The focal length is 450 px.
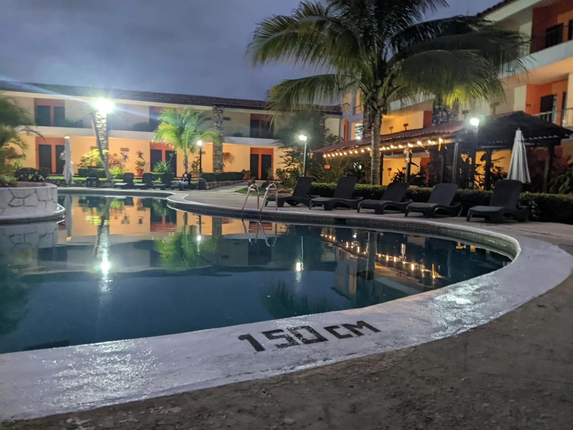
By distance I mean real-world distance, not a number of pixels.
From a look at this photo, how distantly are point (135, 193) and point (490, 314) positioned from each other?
65.0 feet

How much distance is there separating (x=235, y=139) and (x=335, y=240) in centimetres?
2426

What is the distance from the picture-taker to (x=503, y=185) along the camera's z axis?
10.9 meters

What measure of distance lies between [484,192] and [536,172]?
14.7ft

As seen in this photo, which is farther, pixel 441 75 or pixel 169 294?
pixel 441 75

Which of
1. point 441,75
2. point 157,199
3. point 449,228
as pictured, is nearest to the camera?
point 449,228

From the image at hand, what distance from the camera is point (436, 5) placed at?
1297 centimetres

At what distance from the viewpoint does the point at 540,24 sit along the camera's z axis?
18156 millimetres

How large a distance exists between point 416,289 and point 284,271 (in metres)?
1.86

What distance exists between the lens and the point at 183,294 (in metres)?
5.10

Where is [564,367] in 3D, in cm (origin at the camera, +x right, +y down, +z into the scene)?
(156, 85, 253)

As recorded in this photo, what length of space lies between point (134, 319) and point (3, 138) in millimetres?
9445

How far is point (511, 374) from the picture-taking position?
2412 millimetres

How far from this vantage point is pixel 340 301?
16.1ft

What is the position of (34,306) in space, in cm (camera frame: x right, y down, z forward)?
(-255, 92, 456)

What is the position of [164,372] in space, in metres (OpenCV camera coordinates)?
(-0.65, 0.84, 2.39)

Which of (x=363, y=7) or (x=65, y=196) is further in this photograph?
(x=65, y=196)

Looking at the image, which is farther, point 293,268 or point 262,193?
point 262,193

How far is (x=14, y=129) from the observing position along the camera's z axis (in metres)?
11.7

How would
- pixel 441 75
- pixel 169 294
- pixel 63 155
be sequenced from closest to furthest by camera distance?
1. pixel 169 294
2. pixel 441 75
3. pixel 63 155

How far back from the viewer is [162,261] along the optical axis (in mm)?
6746

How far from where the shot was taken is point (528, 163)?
613 inches

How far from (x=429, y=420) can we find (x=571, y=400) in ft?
2.52
